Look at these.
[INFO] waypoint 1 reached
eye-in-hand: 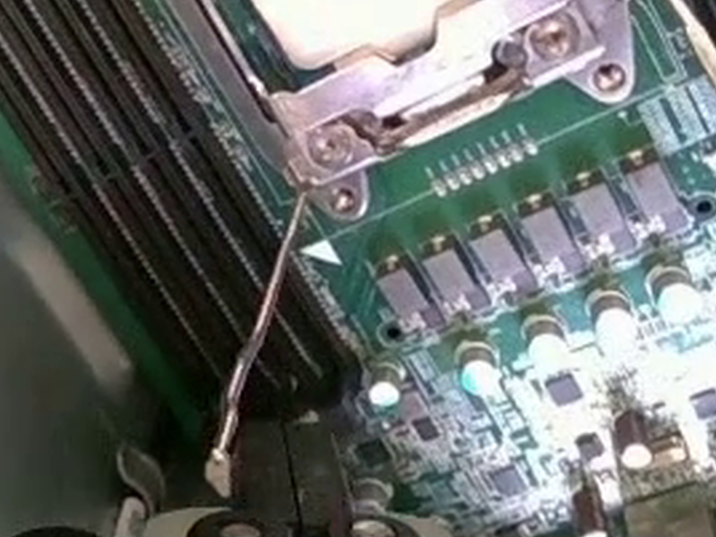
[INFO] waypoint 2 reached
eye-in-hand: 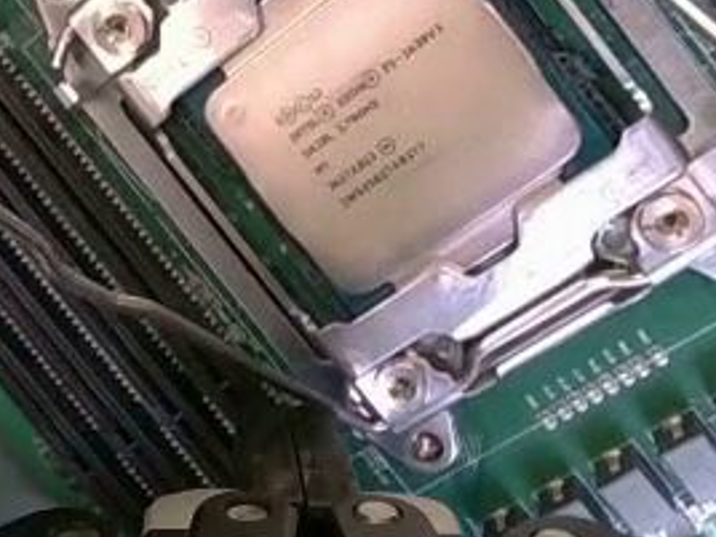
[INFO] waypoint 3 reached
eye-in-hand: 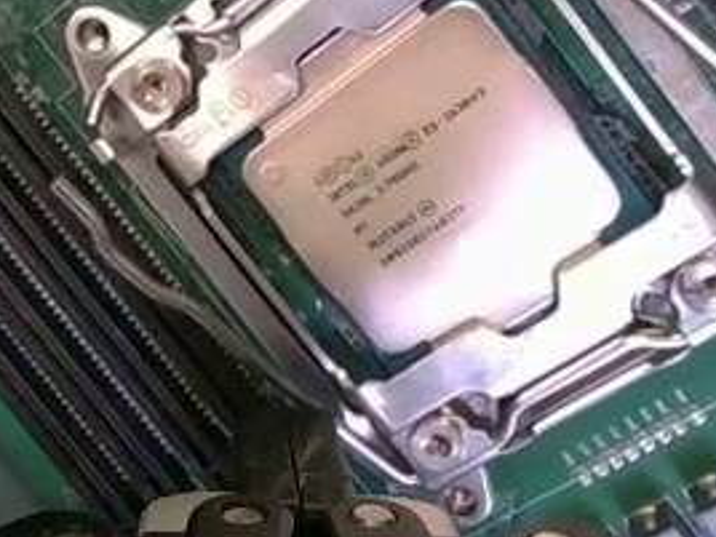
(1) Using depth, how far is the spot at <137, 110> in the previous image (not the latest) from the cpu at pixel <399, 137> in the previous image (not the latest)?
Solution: approx. 4.0 cm
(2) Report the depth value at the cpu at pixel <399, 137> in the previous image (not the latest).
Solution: approx. 15.3 cm
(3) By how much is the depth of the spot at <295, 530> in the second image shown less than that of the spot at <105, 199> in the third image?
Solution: 5.1 cm
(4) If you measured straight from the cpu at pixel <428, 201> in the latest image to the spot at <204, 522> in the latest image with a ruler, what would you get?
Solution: approx. 6.1 cm
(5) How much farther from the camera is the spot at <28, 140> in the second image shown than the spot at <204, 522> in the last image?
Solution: 5.2 cm
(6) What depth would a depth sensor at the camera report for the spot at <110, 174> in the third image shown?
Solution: approx. 16.5 cm
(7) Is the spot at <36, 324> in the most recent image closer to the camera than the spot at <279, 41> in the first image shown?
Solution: yes
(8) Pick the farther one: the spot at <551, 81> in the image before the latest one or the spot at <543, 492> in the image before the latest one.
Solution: the spot at <543, 492> in the image before the latest one
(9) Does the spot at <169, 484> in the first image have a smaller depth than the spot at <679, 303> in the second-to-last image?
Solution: no
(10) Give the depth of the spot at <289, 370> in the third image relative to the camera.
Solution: approx. 17.2 cm
